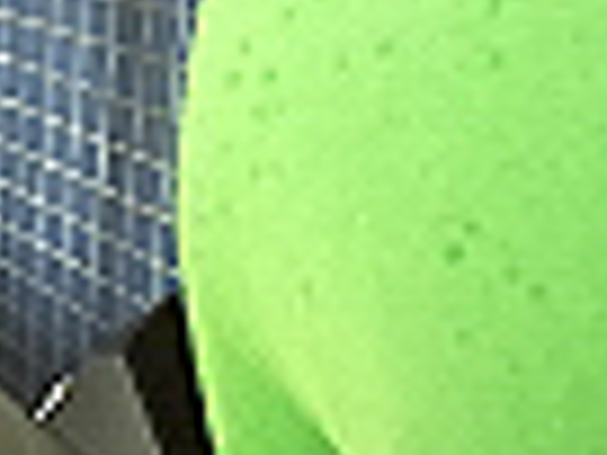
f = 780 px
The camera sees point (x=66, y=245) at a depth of 929 mm.
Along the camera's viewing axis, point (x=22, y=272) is 1002 mm out.
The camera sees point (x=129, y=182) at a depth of 834 mm.
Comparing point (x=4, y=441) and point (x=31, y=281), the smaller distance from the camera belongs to point (x=4, y=441).
